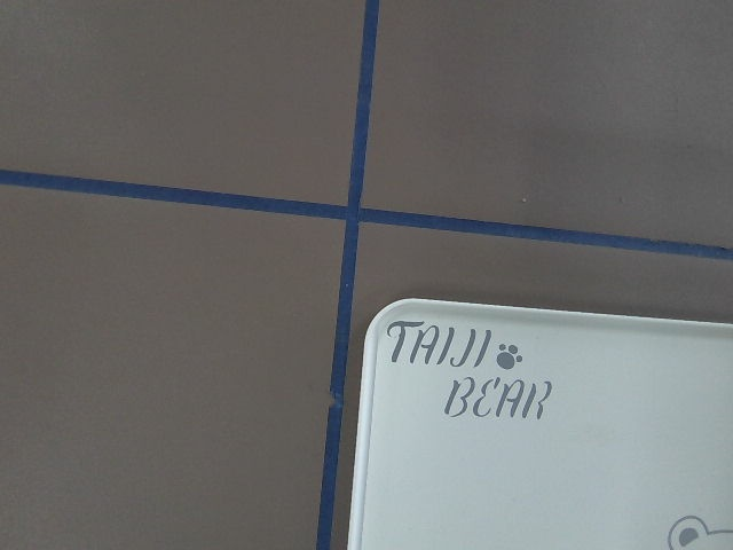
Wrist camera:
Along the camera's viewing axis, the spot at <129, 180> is 0.37m out.
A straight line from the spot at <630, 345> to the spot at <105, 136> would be 0.41m long.
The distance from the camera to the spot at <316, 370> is 0.38m.
